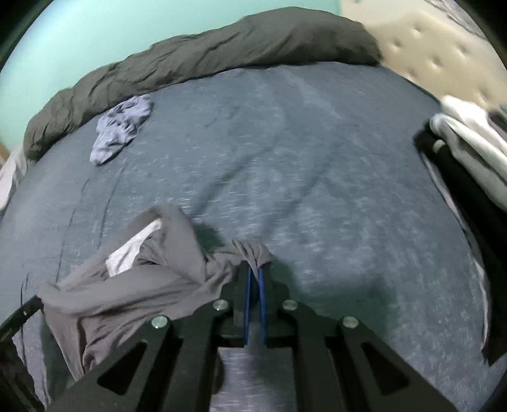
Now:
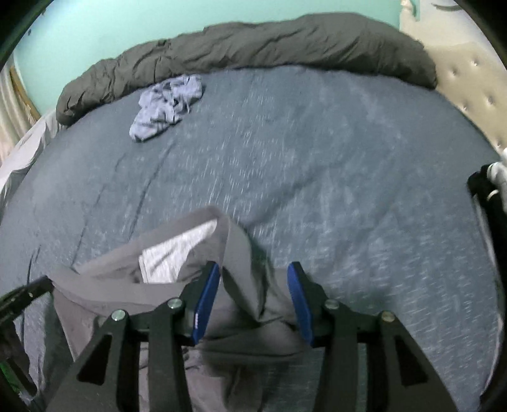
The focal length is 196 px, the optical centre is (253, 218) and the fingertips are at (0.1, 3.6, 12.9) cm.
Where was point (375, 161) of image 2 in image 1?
[307, 140]
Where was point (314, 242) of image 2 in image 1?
[243, 221]
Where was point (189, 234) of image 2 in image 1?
[140, 234]
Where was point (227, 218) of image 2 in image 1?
[169, 215]
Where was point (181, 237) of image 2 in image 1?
[135, 237]
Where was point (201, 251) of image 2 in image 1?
[148, 245]
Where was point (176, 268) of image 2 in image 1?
[131, 263]
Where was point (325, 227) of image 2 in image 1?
[254, 207]
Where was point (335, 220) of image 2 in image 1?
[263, 199]
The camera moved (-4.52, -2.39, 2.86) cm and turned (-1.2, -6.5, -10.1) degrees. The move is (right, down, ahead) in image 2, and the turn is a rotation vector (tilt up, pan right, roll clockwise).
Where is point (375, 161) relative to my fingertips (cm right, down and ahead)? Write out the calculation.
Same point in image 1: (307, 140)
Lens distortion: too large to triangulate
Depth by eye ≈ 23.5 cm
Right of the camera ≈ 17.7 cm
Down from the camera ≈ -8.3 cm
From the fingertips = (right, down, depth) - fingertips = (17.7, -8.3, 23.5) - (0.1, 3.6, 12.9) = (17.6, -11.9, 10.6) cm
Would the fingertips close on that exact spot? no
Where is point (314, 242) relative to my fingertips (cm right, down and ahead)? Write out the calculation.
Same point in image 1: (243, 221)
Lens distortion: small
Corrected for the turn = (243, 221) rotated by (1.2, 6.5, 10.1) degrees = (265, 217)
Shift in x = 265 - 314 = -49 px
Pixels from centre = 265 - 253 = 12 px
Depth = (focal length × move right - pixels from centre × move ahead) / shift = (196 × (-4.52) - 12 × 2.86) / (-49) = (-885.92 - 34.32) / (-49) = -920.24 / (-49) = 18.8 cm
Right of the camera ≈ 6.1 cm
Down from the camera ≈ 2.4 cm
From the fingertips = (right, down, depth) - fingertips = (6.1, 2.4, 18.8) - (0.1, 3.6, 12.9) = (6.0, -1.2, 5.9) cm
Would the fingertips close on that exact spot? no
